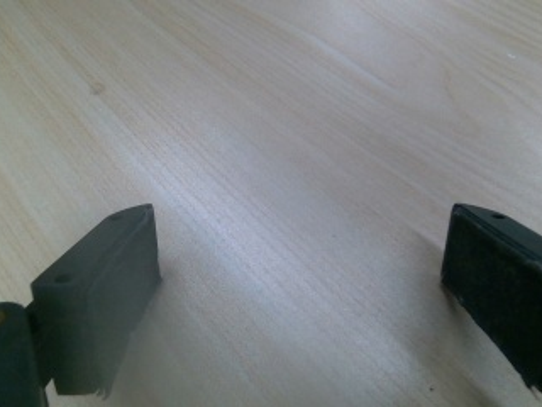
Operator: distance from camera to the spot at [290, 105]? Roughly is fine.
Robot: 135 mm
Operator: Quick one: depth of the spot at [431, 195]? Roughly is fine.
Robot: 116 mm
Operator: the camera and the spot at [139, 345] less than 190 mm apart?
Robot: yes
Operator: depth from camera for the spot at [414, 246]
Roughly is fine.
Robot: 108 mm
Operator: Camera distance of the spot at [243, 250]? Roughly is fine.
Robot: 107 mm
Operator: What's the depth of the spot at [498, 78] in this frame? Roughly is fine.
Robot: 142 mm
Operator: What's the depth of the spot at [176, 112] in this frame? Roughly is fine.
Robot: 133 mm
Operator: What distance separates the spot at [498, 78] from the spot at [431, 195]? Roughly is fine.
Robot: 64 mm
